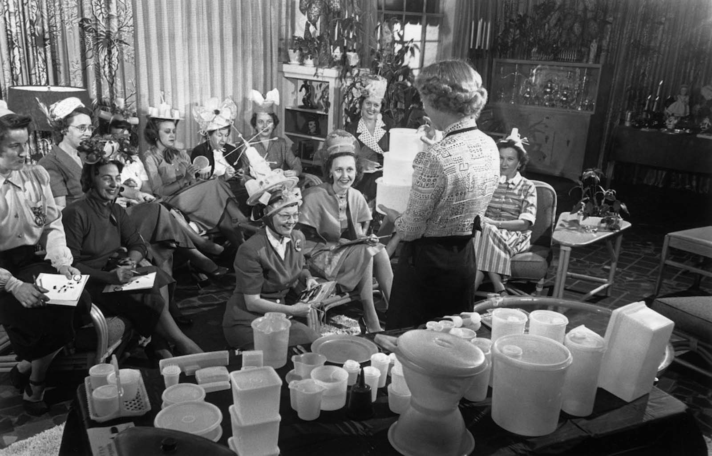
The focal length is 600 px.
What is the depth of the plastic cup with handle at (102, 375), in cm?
176.1
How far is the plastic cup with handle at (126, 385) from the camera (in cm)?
172.7
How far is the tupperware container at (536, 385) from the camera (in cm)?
164.7
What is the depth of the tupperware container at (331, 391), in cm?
175.6
